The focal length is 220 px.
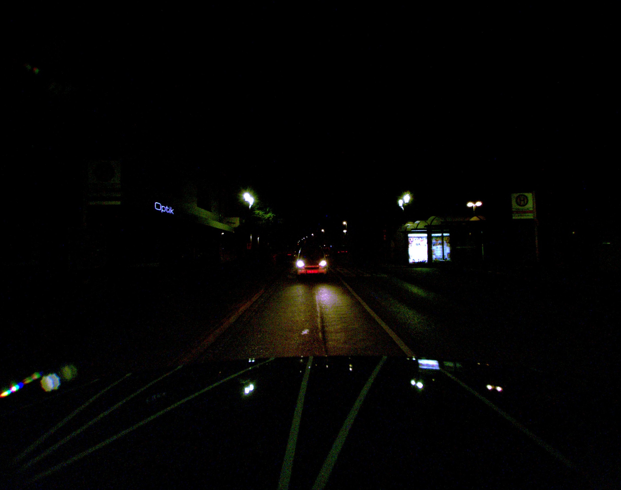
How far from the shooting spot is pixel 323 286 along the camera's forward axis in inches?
355

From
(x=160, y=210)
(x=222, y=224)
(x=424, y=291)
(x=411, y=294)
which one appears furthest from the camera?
(x=222, y=224)

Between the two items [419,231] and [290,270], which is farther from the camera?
[290,270]

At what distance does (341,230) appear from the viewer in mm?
70212

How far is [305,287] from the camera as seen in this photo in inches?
341

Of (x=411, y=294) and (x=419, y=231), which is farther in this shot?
(x=419, y=231)

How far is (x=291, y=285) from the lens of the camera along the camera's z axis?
30.2 feet

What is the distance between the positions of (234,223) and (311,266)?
11.3 m

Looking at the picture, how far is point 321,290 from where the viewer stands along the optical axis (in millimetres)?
8216

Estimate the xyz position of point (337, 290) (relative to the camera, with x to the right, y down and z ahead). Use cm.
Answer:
(94, 157, 791)

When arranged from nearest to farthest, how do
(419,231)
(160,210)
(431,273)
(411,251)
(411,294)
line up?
(411,294)
(160,210)
(431,273)
(419,231)
(411,251)

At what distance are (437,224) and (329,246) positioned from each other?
52.1 metres

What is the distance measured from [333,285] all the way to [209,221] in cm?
944

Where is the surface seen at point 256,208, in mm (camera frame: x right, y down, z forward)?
(-4473, -3182, 17603)

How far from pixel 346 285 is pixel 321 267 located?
5.47 feet

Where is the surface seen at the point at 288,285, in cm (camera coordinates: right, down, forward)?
(-99, 163, 935)

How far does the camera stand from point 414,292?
7.85 m

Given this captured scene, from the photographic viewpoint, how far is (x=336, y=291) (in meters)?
7.84

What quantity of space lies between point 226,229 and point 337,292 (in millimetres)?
12292

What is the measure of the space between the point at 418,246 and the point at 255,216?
40.1ft

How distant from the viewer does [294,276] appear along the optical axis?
471 inches

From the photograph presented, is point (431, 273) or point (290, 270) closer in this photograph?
point (431, 273)

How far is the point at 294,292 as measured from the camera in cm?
779
